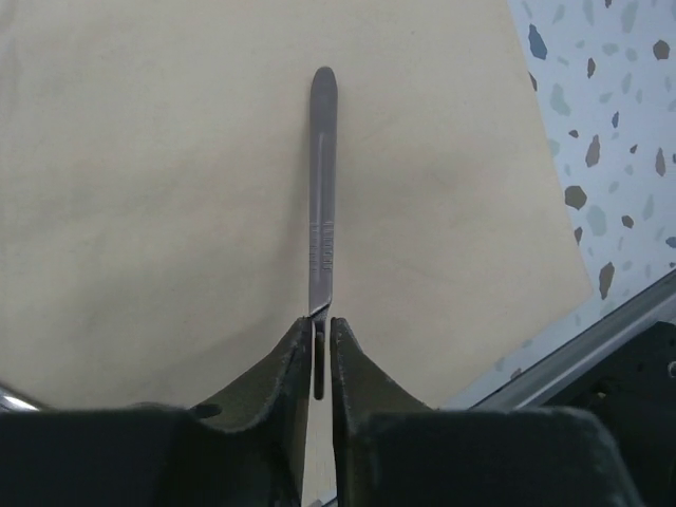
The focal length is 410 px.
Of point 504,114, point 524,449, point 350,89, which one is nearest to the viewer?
point 524,449

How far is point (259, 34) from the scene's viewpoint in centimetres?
17.8

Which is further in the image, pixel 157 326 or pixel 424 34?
pixel 424 34

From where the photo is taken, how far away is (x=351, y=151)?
20.0 centimetres

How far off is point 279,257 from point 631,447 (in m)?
0.233

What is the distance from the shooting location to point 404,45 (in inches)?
8.14

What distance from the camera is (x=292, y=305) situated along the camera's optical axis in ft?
0.637

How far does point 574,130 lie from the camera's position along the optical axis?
263 mm

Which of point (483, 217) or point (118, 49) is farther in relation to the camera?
point (483, 217)

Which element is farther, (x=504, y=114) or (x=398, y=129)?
(x=504, y=114)

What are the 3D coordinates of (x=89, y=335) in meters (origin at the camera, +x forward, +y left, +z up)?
(0.161, 0.101, -0.031)

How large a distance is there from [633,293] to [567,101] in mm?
149

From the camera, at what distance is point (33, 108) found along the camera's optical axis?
0.149 metres

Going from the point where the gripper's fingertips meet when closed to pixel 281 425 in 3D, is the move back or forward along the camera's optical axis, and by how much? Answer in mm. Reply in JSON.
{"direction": "back", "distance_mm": 89}

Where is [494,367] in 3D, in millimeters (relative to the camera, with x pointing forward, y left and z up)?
(249, -91, -67)

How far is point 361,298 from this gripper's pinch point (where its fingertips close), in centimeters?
6.3

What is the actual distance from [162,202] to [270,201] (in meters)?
0.045

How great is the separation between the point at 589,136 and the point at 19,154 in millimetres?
308

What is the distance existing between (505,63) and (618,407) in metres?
0.225

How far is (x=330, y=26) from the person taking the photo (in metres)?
0.191

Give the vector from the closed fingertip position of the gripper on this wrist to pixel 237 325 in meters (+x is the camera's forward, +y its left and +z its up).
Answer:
(0.037, 0.040, -0.006)

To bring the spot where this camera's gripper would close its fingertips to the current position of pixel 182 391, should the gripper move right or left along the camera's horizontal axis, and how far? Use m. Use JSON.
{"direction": "left", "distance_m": 0.062}

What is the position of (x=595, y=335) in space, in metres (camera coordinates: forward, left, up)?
(0.283, -0.174, -0.054)

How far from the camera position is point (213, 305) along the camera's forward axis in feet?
0.590

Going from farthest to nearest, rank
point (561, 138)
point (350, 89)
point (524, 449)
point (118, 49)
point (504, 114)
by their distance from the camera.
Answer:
point (561, 138) → point (504, 114) → point (350, 89) → point (118, 49) → point (524, 449)

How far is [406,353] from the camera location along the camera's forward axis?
22.2 cm

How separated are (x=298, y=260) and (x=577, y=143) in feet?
0.661
